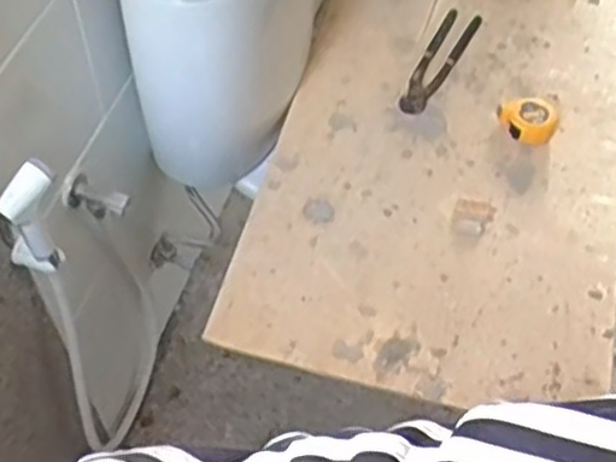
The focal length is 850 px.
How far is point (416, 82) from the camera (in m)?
1.210
